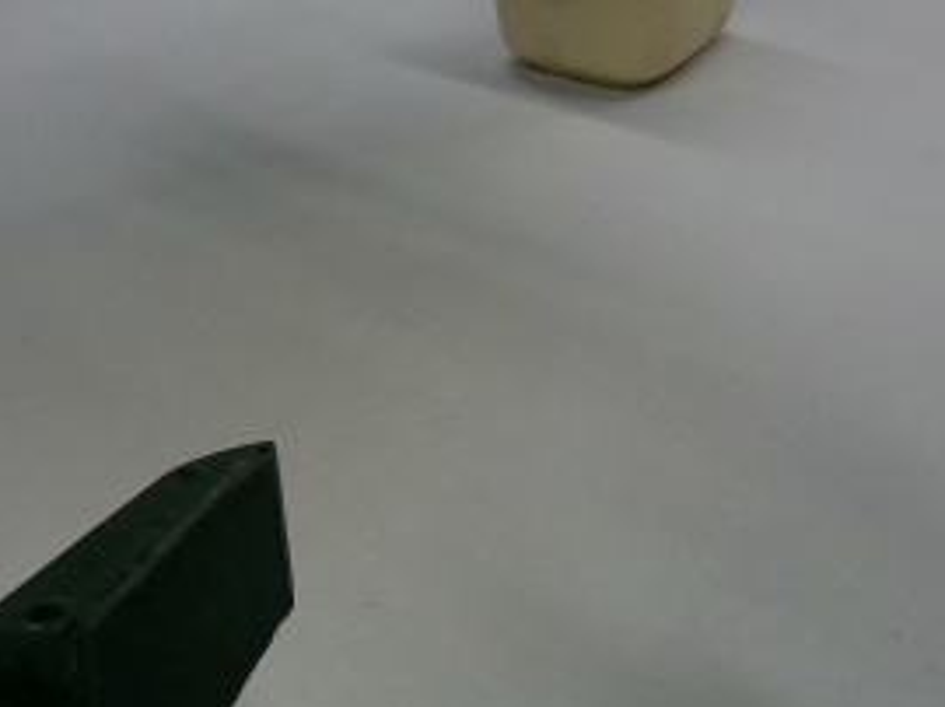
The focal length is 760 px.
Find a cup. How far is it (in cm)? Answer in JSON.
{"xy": [614, 40], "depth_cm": 28.3}
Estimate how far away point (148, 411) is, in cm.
20.0
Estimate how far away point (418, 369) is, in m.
0.203
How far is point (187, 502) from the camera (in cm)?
7.4
